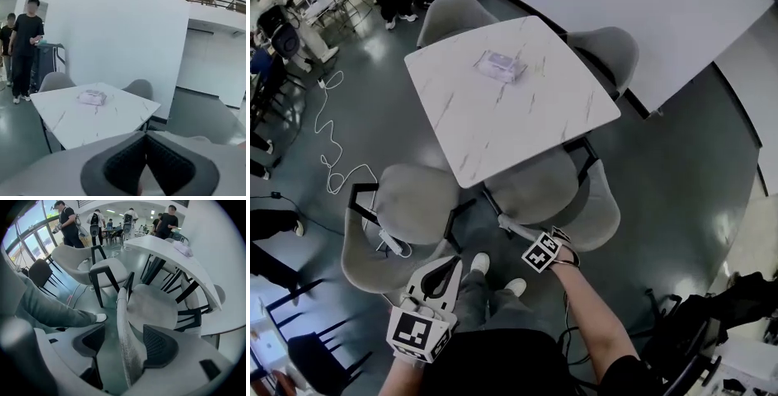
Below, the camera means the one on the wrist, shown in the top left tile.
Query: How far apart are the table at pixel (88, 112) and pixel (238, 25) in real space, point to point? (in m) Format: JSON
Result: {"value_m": 3.48}
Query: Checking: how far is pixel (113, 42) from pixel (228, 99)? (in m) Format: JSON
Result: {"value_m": 4.19}
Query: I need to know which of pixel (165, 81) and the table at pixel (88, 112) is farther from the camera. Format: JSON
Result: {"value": "pixel (165, 81)"}
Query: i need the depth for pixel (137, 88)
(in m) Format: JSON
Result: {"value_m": 1.33}
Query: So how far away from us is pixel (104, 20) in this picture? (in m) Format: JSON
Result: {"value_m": 1.75}
